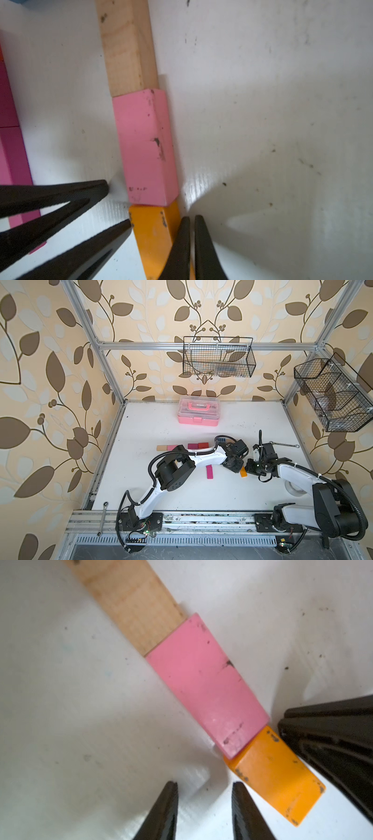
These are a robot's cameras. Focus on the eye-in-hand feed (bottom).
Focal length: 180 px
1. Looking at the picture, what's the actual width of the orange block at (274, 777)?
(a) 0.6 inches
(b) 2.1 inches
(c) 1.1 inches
c
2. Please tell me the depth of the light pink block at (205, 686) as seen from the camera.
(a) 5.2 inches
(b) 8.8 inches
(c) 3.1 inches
c
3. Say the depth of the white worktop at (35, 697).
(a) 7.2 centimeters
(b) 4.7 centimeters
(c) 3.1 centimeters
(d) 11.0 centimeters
a
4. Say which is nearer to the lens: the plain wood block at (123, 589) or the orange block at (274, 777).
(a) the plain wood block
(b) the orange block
a
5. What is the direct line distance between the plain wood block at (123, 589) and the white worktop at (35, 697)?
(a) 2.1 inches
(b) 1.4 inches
a
